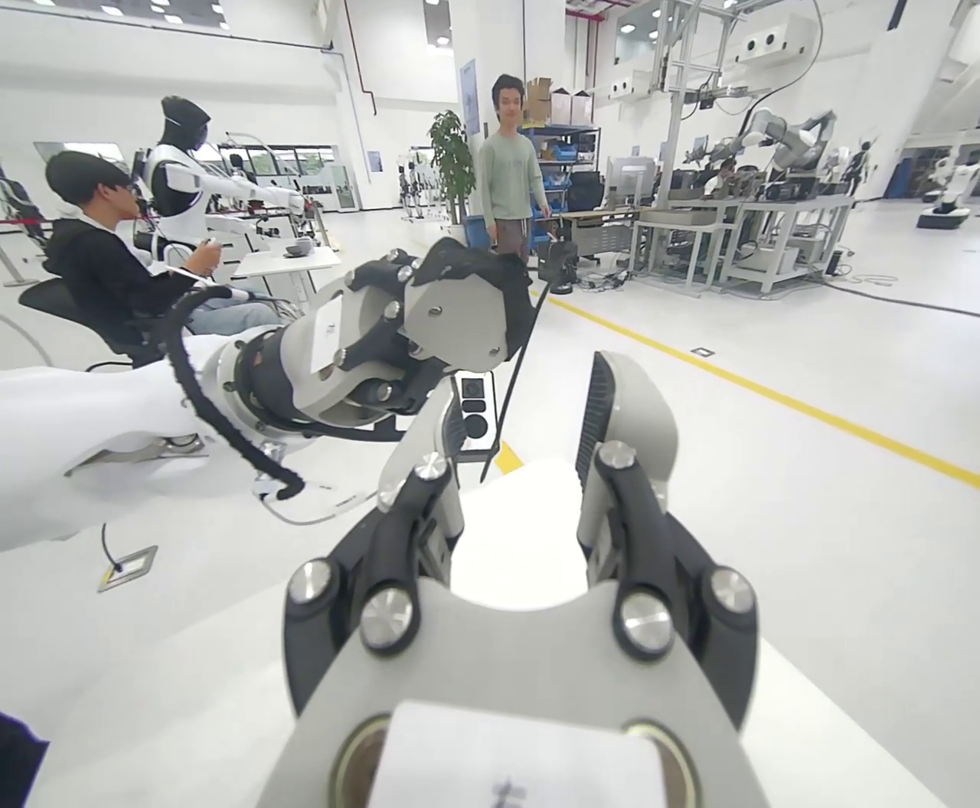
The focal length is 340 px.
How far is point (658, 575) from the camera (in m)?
0.062
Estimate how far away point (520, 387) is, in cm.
204.1
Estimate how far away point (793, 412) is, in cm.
176.7
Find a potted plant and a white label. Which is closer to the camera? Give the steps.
Potted plant: at (454, 161), depth ~ 483.3 cm
White label: at (444, 756), depth ~ 4.2 cm
Compare the depths: 4.2 < 483.3
Answer: white label
